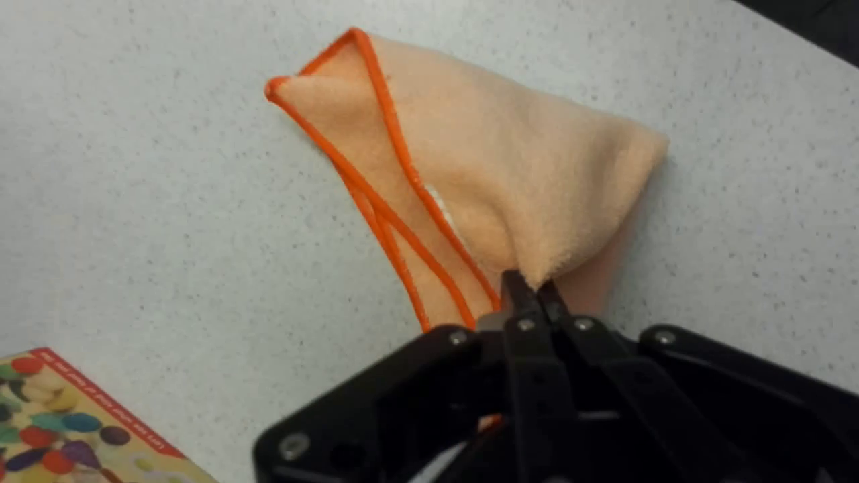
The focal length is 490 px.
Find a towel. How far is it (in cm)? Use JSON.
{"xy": [493, 173], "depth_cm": 19.1}
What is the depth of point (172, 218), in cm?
29.5
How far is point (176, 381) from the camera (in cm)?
29.9
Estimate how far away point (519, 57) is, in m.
0.250
